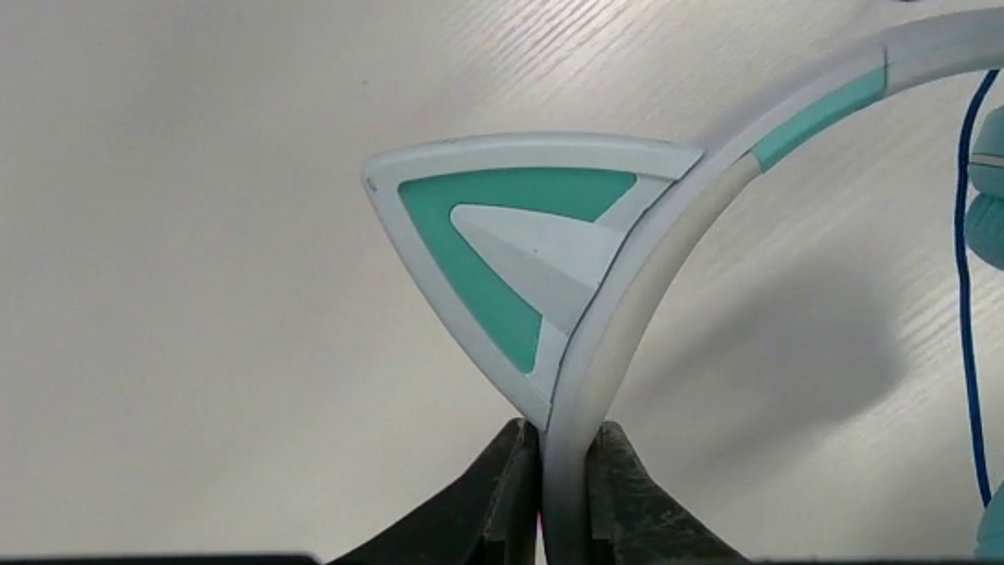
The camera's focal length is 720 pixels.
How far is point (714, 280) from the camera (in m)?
0.293
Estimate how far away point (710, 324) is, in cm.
29.6
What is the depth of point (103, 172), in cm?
29.7
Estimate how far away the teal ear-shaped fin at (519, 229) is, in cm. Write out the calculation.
Actual size: about 3.8 cm
Edge pixels: (388, 153), (602, 278)
Size in the image = sqrt((602 - 388)^2 + (278 - 153)^2) = 248 px
Distance = focal length * actual size / size in the image = 720 * 3.8 / 248 = 11.0 cm
